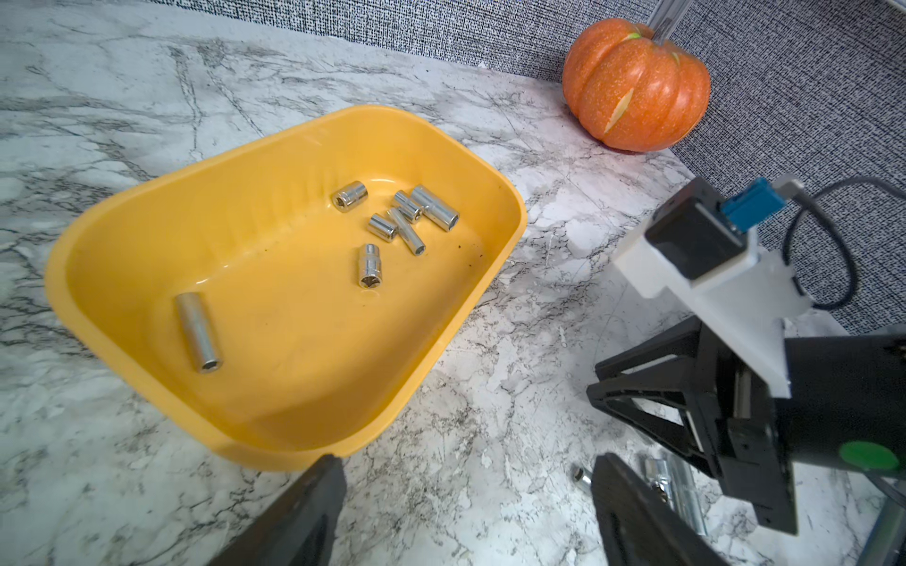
nearer the camera? the chrome socket @ x=439, y=211 or the orange pumpkin
Answer: chrome socket
Find the depth of the slim socket @ x=196, y=325. (in cm) Number only.
Answer: 17.0
Need to know how long the orange pumpkin is before moving on. (in cm) Number only.
Answer: 20.2
